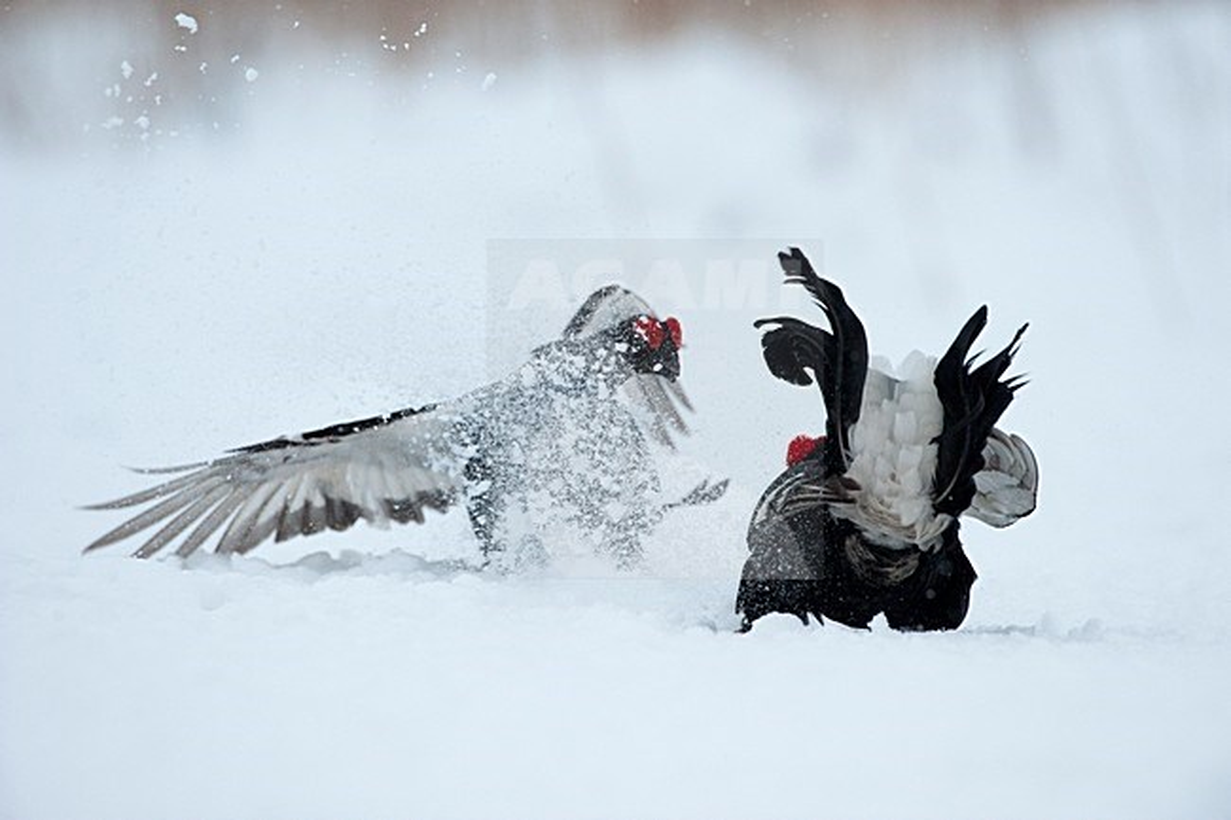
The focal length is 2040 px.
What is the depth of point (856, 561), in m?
1.400
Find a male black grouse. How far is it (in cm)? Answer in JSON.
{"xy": [466, 457], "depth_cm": 154.2}
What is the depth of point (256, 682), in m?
1.306
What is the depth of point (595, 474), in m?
1.548
